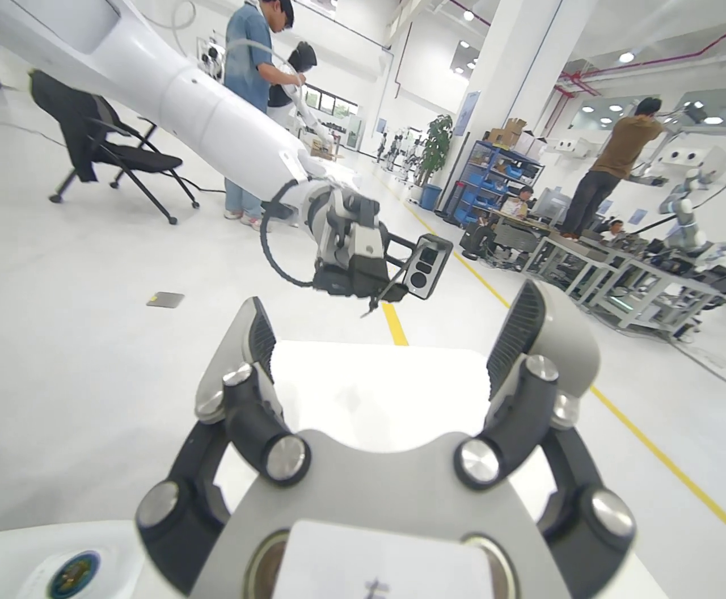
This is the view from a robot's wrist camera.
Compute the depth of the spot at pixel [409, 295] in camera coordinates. 2198mm
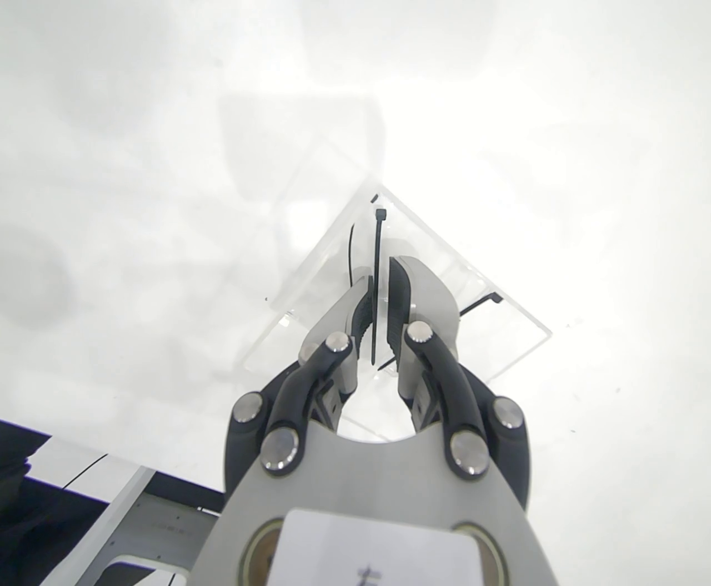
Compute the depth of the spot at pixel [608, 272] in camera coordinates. 136mm
